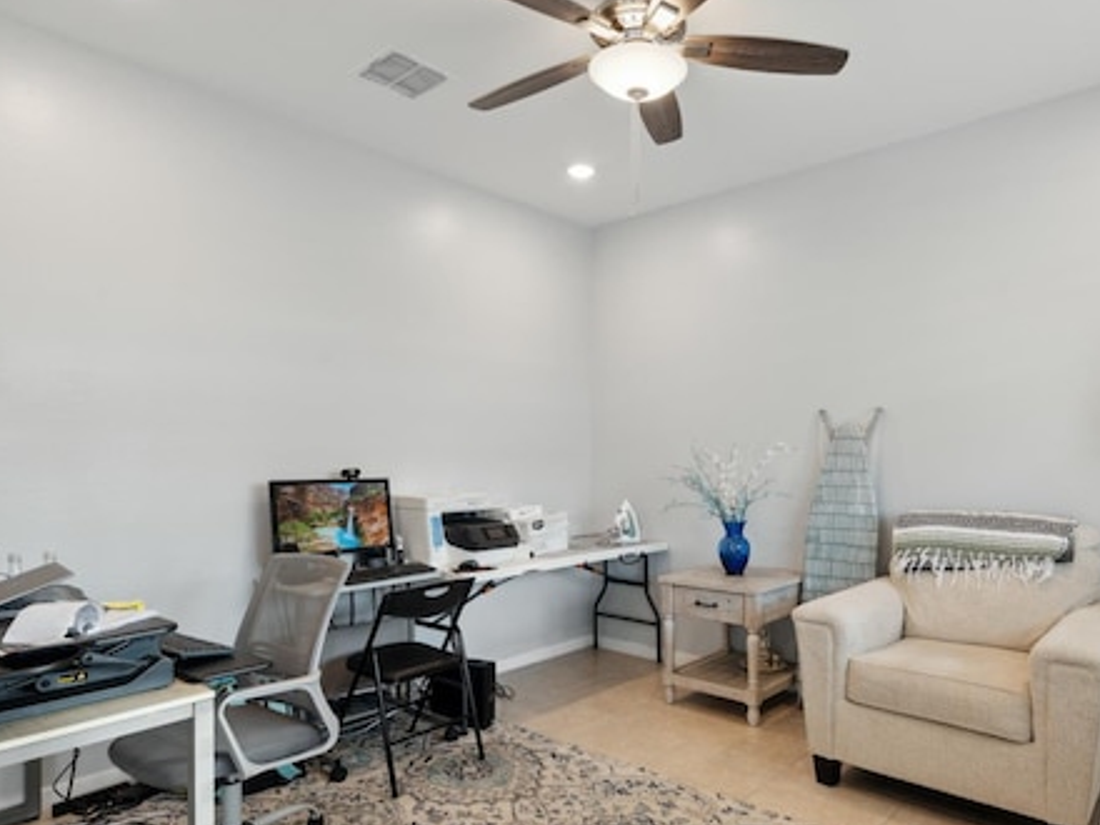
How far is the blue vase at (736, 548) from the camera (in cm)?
370.5
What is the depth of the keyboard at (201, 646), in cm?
186.4
